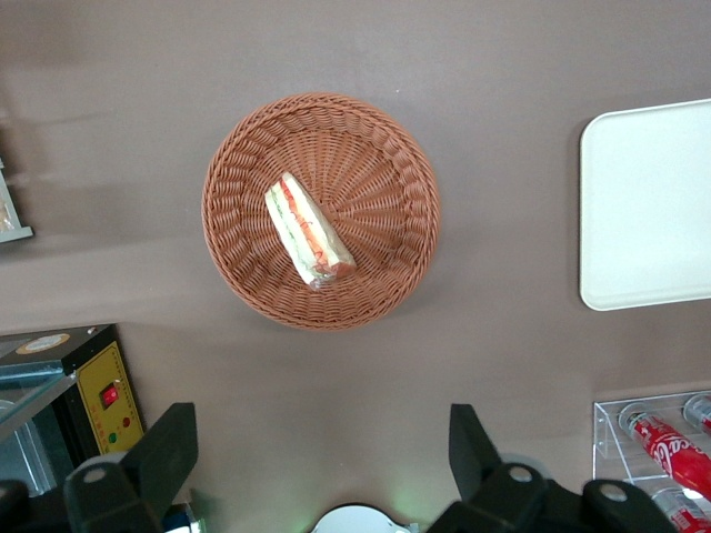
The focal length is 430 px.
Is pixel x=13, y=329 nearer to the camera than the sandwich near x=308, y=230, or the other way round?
the sandwich near x=308, y=230

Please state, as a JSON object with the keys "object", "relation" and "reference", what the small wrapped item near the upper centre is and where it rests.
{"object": "wrapped sandwich", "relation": "in", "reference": "round wicker basket"}

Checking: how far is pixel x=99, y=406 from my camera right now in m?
0.568 m

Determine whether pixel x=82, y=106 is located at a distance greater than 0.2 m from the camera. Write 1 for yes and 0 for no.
1

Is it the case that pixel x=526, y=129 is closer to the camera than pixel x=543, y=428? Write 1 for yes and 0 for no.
1

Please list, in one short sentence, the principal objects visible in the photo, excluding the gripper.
The photo shows a wrapped sandwich, a wicker basket, a white tray, a clear bin of red-labelled bottles, and a black and yellow machine.

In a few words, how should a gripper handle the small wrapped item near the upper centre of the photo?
Grip it gently to avoid crushing.

